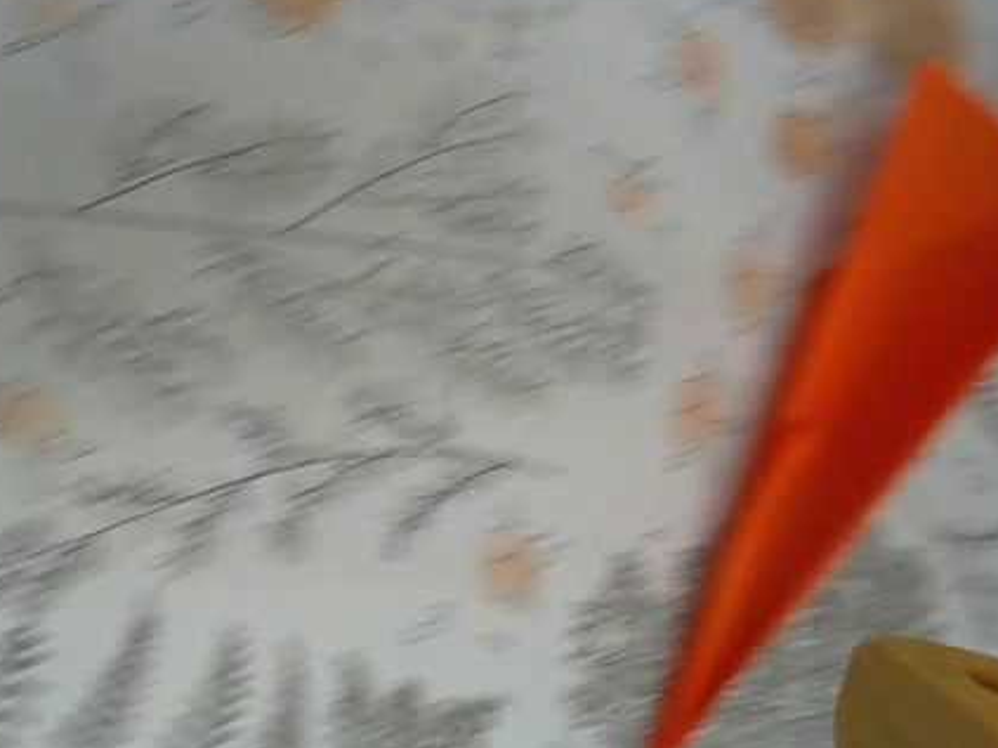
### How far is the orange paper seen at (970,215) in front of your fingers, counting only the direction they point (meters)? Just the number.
0.157

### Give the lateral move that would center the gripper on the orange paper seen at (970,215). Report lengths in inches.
right by 5.8

